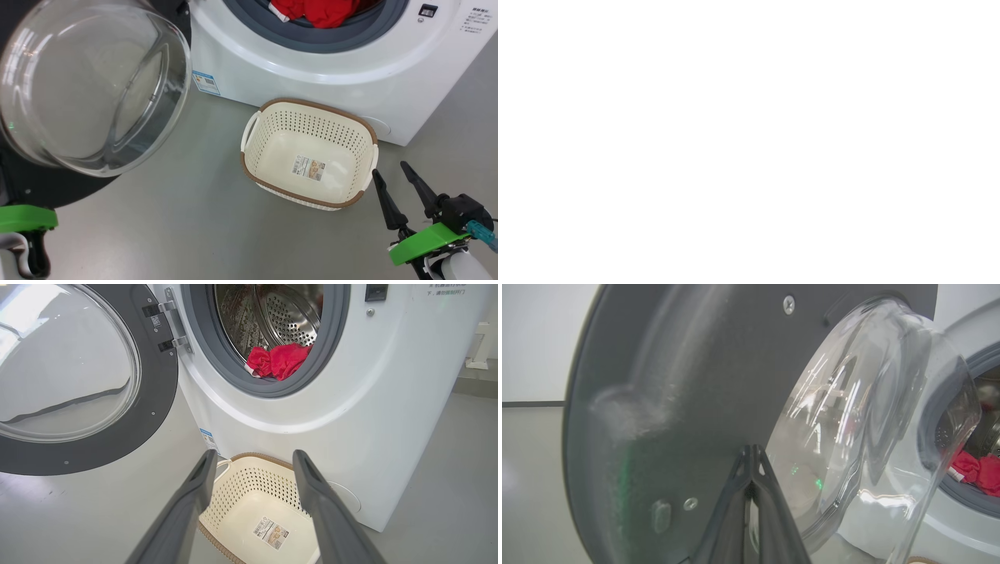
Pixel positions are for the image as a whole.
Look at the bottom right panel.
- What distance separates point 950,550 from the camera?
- 399 mm
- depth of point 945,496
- 388 mm
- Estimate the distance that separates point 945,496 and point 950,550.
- 131 mm
